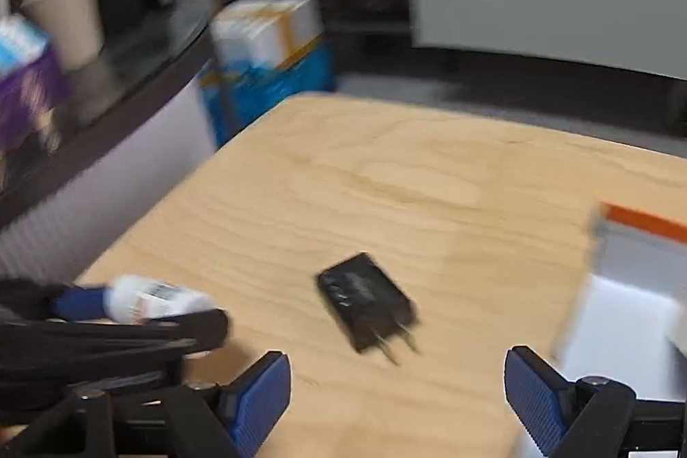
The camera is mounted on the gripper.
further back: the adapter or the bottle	The adapter.
